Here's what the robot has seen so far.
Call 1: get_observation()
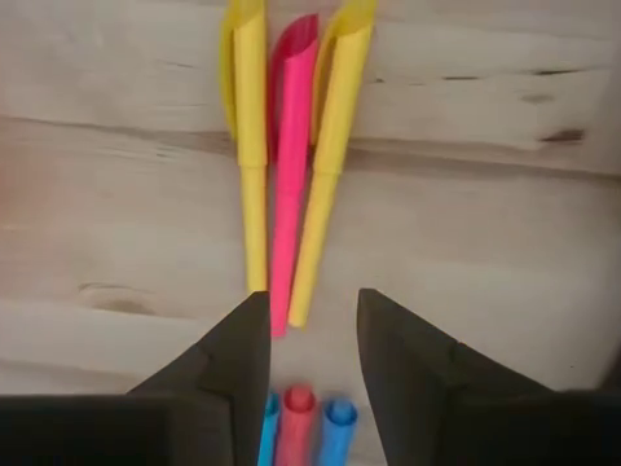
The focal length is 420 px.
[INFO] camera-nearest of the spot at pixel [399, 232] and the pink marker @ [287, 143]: pink marker @ [287, 143]
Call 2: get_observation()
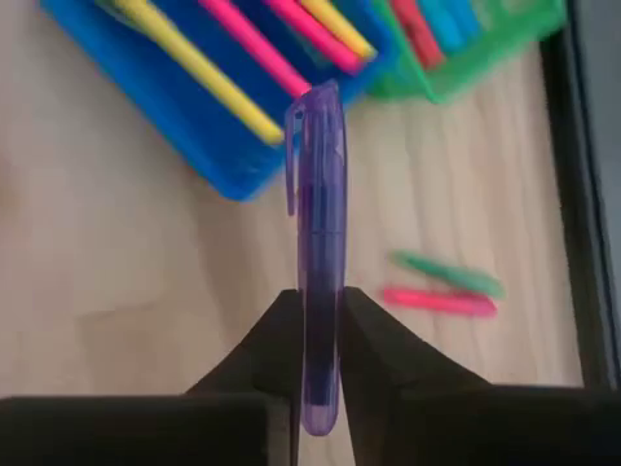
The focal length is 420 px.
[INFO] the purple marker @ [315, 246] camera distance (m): 0.103
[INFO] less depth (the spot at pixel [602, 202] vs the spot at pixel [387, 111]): spot at pixel [387, 111]
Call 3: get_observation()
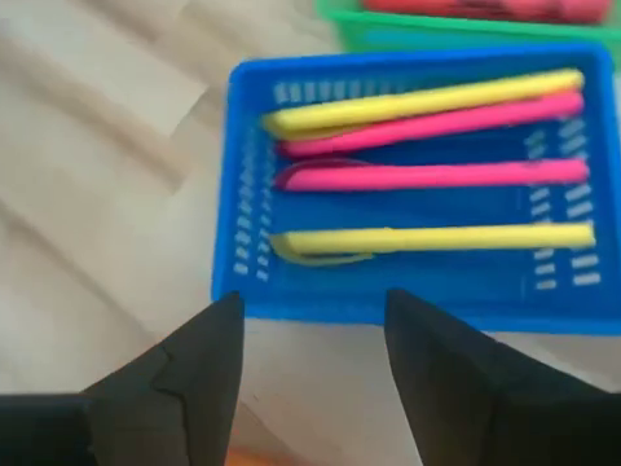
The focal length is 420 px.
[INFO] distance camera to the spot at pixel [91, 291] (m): 0.229
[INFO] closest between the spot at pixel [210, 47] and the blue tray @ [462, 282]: blue tray @ [462, 282]
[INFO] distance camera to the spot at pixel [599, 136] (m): 0.167
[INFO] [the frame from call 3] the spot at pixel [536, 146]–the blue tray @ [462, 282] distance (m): 0.071
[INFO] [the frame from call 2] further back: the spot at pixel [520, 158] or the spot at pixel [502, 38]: spot at pixel [520, 158]
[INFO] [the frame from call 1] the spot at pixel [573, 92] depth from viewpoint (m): 0.160
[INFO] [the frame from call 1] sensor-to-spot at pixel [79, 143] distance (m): 0.168
